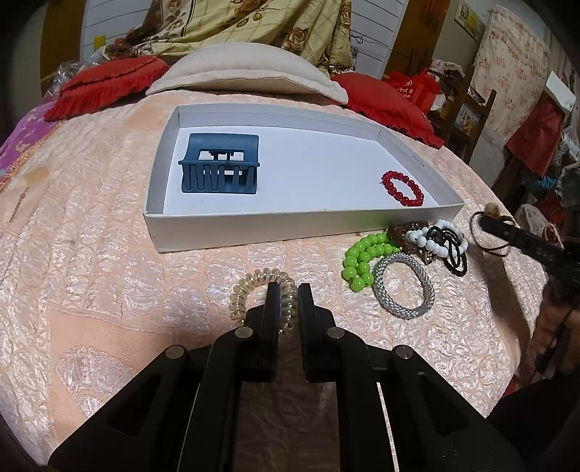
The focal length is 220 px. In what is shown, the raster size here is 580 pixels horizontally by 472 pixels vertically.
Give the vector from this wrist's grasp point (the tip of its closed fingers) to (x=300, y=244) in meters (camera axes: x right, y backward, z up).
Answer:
(0.010, -0.027, 0.030)

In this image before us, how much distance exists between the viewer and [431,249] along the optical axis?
0.168m

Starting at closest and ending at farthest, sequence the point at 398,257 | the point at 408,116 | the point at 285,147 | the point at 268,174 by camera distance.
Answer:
the point at 398,257 < the point at 268,174 < the point at 285,147 < the point at 408,116

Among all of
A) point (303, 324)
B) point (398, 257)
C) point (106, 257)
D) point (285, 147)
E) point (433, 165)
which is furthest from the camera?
point (433, 165)

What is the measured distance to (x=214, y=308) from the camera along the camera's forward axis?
0.114 m

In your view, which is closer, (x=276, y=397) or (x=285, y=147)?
(x=276, y=397)

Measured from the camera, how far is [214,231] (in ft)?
0.413

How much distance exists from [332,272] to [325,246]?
22 mm

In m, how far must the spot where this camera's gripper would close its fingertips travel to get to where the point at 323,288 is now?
0.025

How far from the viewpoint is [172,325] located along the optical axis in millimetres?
101

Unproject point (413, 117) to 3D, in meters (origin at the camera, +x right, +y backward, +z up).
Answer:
(0.345, -0.471, 0.327)

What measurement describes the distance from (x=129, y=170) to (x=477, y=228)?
46.3 cm

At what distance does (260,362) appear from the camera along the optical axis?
6.8cm

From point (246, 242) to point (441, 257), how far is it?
190 mm

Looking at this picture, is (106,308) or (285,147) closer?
(106,308)

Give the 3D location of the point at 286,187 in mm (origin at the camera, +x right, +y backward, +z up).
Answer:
(0, -195, 44)

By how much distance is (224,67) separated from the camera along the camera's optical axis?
33.9cm

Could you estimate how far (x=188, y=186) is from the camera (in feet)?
0.525

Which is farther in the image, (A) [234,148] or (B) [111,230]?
(A) [234,148]

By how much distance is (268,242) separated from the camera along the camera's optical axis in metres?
0.151

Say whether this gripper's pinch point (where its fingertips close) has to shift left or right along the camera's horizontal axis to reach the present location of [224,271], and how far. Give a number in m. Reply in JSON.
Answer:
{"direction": "left", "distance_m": 0.037}

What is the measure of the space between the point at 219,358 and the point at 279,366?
0.156 ft

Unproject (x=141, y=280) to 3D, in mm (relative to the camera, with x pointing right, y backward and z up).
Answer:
(-87, -112, -26)

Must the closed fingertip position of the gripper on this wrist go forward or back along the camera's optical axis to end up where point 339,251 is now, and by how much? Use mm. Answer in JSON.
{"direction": "forward", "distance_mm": 30}

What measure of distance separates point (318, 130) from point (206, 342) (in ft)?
1.025

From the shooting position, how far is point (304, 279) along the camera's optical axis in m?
0.139

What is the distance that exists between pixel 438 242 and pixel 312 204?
128 millimetres
